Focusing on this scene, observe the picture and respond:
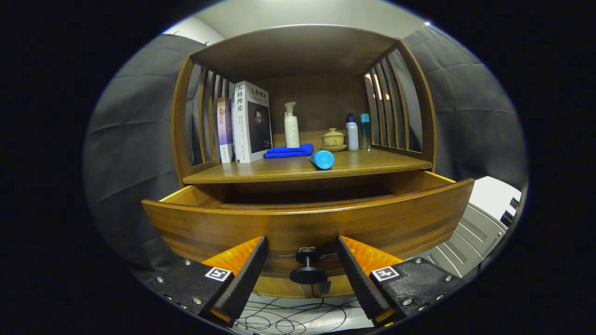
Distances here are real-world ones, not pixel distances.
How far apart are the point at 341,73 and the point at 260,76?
32.8 cm

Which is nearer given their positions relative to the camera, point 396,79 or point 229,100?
point 396,79

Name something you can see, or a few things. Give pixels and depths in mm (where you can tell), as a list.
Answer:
- white pump bottle (291, 125): 462 mm
- blue cylinder (322, 159): 245 mm
- folded blue cloth (288, 150): 435 mm
- small lidded teacup (333, 138): 446 mm
- wooden cabinet (298, 56)
- counter (372, 165): 253 mm

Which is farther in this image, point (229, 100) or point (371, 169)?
point (229, 100)

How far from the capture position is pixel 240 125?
361 millimetres

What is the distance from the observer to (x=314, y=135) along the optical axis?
0.573 meters

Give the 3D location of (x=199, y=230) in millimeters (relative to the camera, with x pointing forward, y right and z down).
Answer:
(142, -125, 80)

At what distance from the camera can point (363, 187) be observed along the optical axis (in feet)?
1.436

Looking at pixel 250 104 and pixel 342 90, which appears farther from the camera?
pixel 342 90

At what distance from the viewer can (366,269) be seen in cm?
7.9

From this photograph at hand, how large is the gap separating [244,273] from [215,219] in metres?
0.085

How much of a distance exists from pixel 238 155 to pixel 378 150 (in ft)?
1.423

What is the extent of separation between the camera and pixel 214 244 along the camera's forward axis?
0.480 ft

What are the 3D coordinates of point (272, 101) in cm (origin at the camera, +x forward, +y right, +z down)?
(53.3, -12.2, -33.0)

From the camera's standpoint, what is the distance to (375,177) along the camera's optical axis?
0.445 m

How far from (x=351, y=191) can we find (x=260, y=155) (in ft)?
0.962

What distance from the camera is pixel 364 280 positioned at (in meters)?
0.063

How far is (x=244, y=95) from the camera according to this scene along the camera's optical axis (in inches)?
13.20
